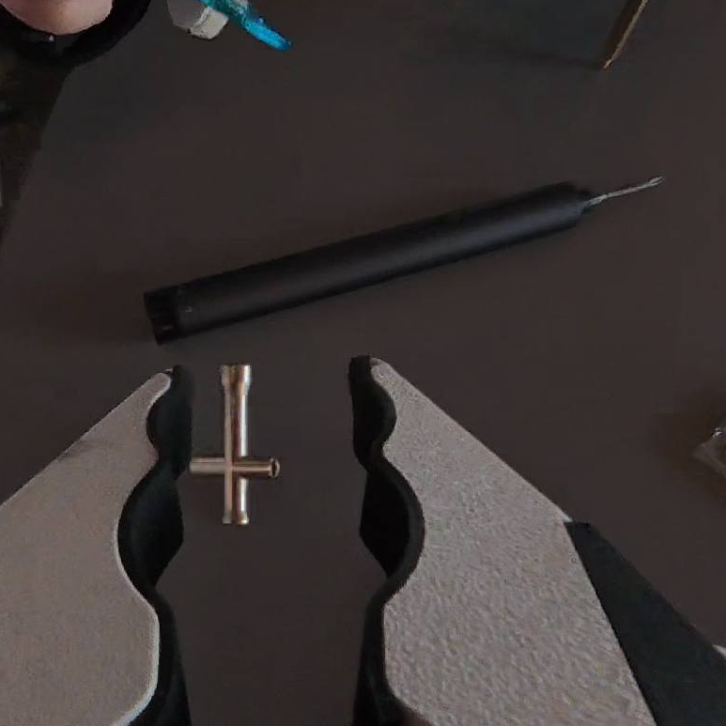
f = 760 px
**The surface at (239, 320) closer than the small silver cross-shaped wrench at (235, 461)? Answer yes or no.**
no

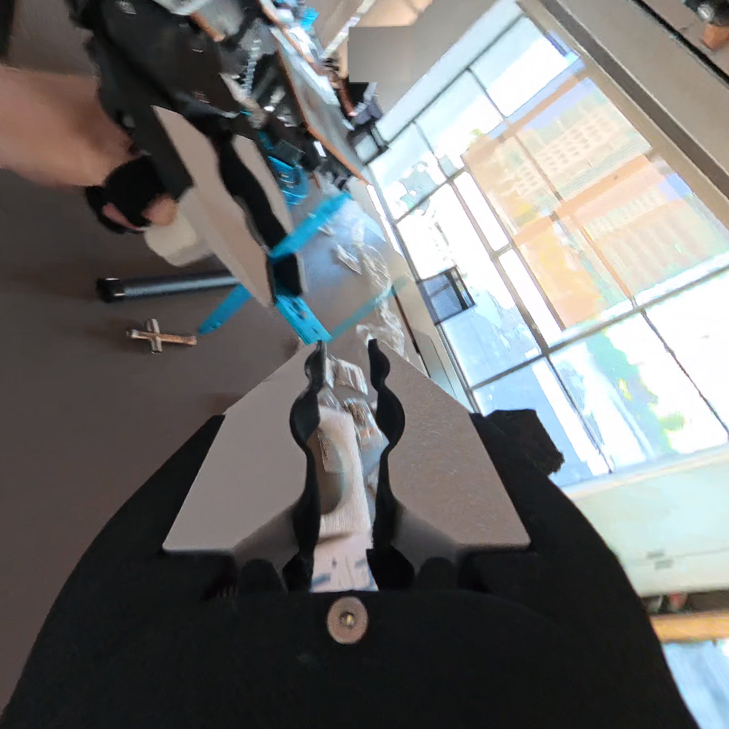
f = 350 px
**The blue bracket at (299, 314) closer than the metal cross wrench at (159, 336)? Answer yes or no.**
yes

